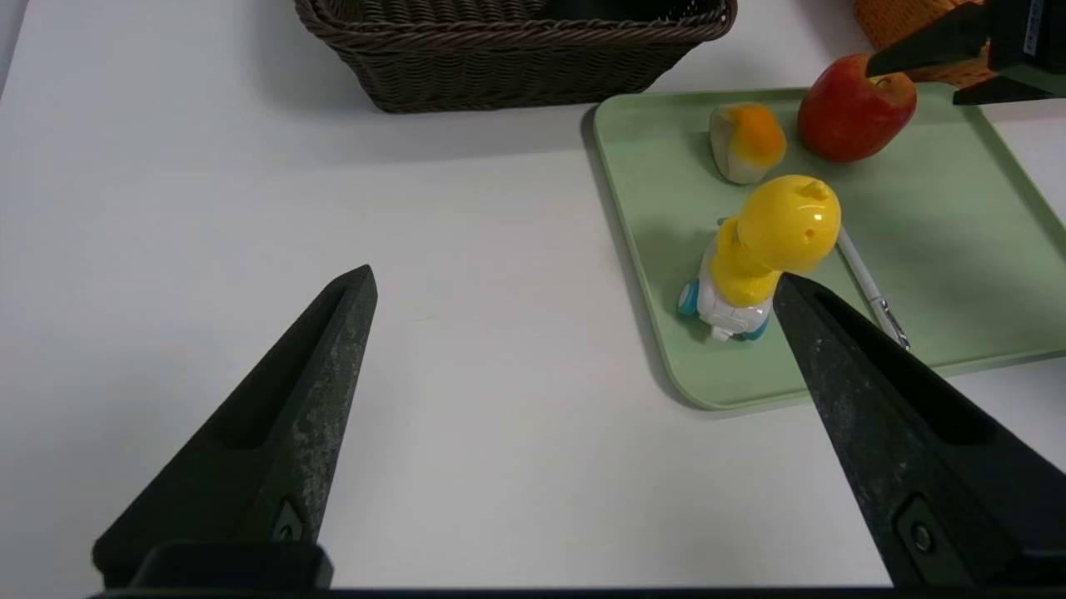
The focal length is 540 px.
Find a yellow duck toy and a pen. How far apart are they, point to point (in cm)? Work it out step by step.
Yellow duck toy: pixel (775, 240), depth ≈ 28.6 cm
Pen: pixel (853, 260), depth ≈ 40.4 cm
Offset in the image plane ≈ 11.3 cm
Depth offset = 40.4 − 28.6 = 11.8 cm
Distance = √(offset in the image plane² + depth offset²) = √(11.3² + 11.8²) = 16.3 cm
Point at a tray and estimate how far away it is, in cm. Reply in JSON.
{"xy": [953, 225], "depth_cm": 44.1}
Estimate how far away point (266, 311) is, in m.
0.340
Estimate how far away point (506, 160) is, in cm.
41.6
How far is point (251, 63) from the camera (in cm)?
42.7
